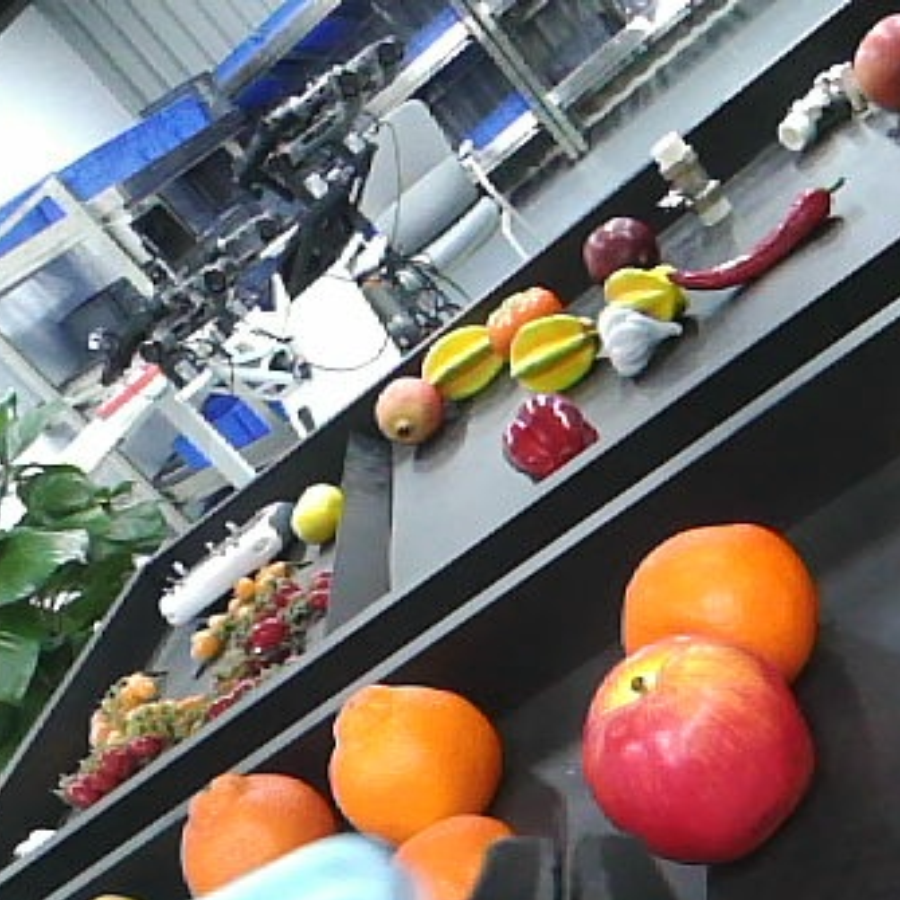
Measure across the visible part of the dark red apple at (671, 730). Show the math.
Actual span ≈ 9.5 cm
Opposite edges: (601, 682), (789, 812)
Apparent span = √((789 - 601)² + (812 - 682)²) = 229 px
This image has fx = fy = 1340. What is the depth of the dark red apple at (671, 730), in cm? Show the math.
Depth = focal length · actual span / apparent span = 1340 · 9.5 / 229 = 55.6 cm
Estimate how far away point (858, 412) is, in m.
0.74
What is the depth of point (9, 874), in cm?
107.3
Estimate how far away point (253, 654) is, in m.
1.25
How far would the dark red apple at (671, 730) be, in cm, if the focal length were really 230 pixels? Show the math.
Depth = focal length · actual span / apparent span = 230 · 9.5 / 229 = 9.5 cm
